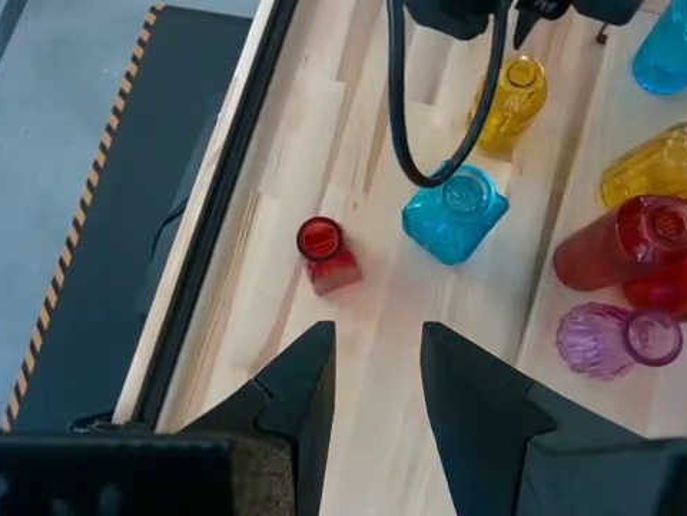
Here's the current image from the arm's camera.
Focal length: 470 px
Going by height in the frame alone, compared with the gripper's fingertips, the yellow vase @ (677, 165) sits higher.
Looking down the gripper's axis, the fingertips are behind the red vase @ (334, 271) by 28.1 cm.
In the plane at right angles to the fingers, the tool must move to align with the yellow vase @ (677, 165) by 23.2 cm to the right and 0.8 cm up.
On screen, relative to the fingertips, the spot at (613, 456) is lower.
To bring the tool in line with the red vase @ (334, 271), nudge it left.
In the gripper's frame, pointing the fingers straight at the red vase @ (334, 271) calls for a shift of 1.8 cm to the left and 9.0 cm down.
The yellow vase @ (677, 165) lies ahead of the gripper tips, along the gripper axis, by 24.1 cm.
